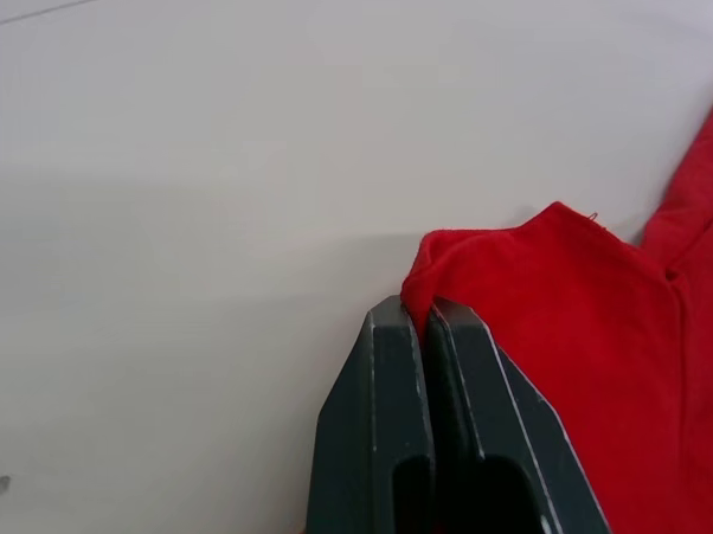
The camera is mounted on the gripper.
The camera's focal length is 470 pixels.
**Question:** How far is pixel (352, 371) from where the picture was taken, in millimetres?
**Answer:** The camera is 69mm from pixel (352, 371).

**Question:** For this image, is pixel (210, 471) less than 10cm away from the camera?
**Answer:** yes

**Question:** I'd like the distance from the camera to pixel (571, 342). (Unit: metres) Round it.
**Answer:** It's 0.11m away.

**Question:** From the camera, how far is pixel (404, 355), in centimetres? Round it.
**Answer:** Roughly 7cm.

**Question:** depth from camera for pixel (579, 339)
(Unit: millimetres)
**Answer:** Depth: 108mm.

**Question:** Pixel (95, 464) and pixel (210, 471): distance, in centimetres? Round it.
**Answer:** They're about 2cm apart.

